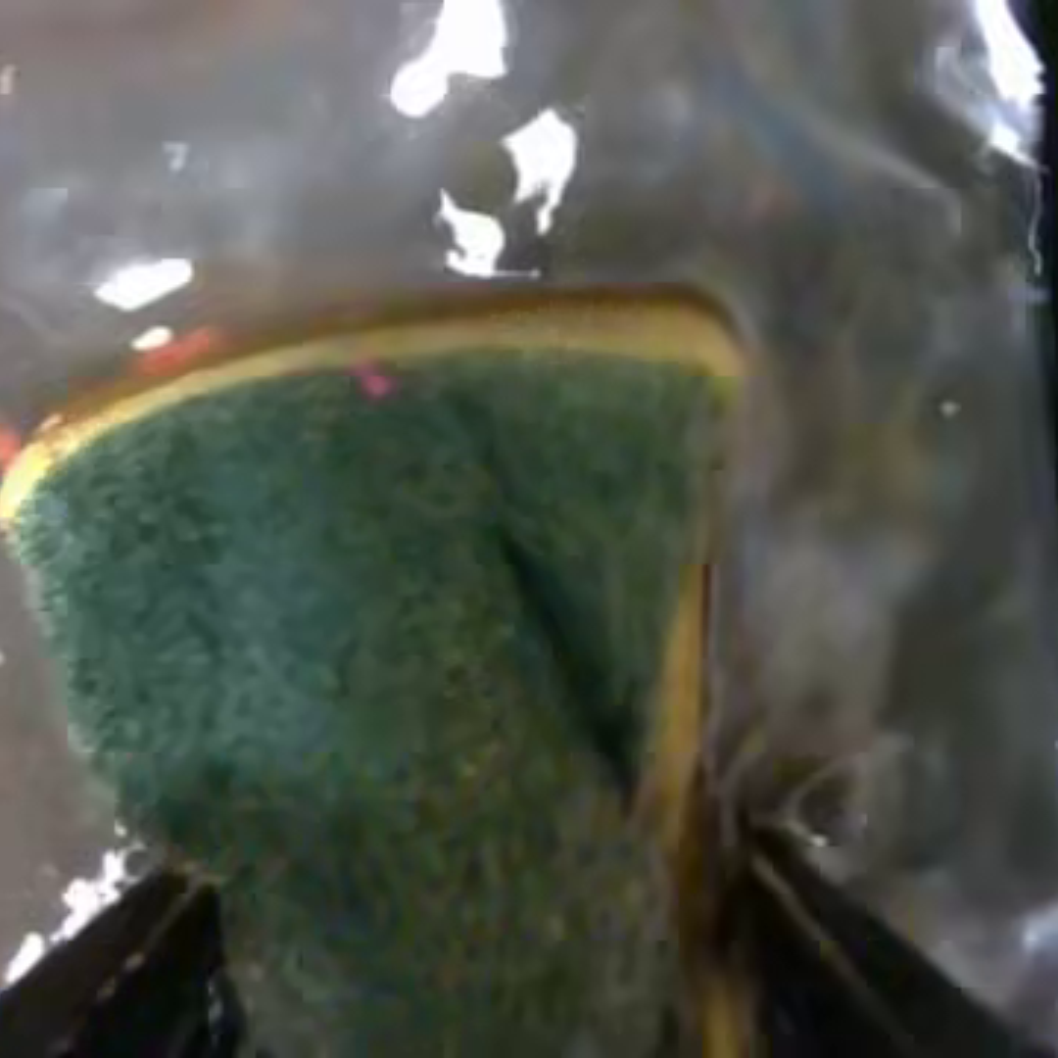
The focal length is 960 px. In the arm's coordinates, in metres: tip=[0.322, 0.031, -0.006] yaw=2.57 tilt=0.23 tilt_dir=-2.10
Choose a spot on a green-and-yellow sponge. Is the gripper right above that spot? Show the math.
Green-and-yellow sponge: pixel (401, 648)
Going straight down, the gripper lands at: (480, 875)
Offset right in the picture ≈ -0.006 m
Offset up in the picture ≈ 0.027 m
Picture right, in the arm's axes = (cos(yaw), sin(yaw)) = (cos(2.57), sin(2.57)) = (-0.841, 0.541)
Picture up, in the arm's axes = (-sin(yaw), cos(yaw)) = (-0.541, -0.841)
Move = offset right * picture right + offset up * picture up = -0.006 * (-0.841, 0.541) + 0.027 * (-0.541, -0.841) = (-0.010, -0.026) m
Goal = tip + move = (0.322, 0.031) + (-0.010, -0.026) = (0.312, 0.005) m
Distance to move = sqrt((-0.010)^2 + (-0.026)^2) = 0.028 m
Lined up (within 0.02 m)? 0.028 >= 0.02, so no
